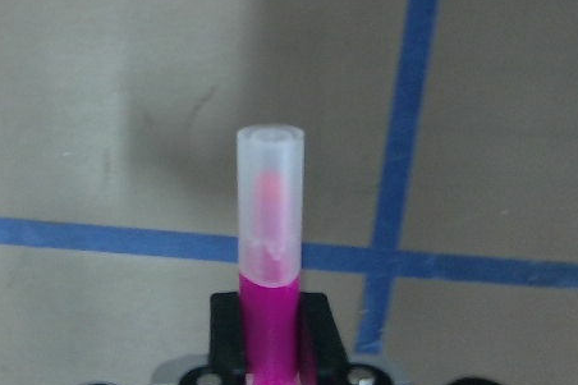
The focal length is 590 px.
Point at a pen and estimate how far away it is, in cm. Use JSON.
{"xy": [267, 150], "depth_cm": 13.7}
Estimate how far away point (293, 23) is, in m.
0.196
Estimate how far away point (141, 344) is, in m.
0.219
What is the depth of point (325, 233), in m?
0.210
